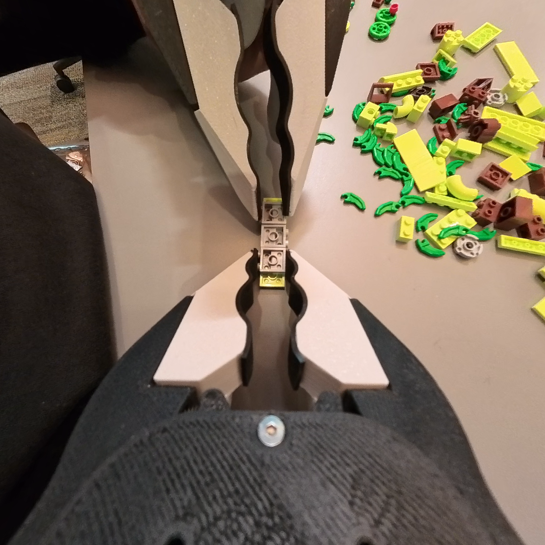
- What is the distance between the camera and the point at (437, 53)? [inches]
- 7.6in
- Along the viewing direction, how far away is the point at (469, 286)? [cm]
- 14.8cm
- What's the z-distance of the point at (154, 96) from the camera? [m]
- 0.197m
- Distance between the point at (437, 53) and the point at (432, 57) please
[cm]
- 0.8cm
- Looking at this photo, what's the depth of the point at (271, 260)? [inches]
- 5.8in
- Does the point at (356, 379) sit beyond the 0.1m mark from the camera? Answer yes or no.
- No
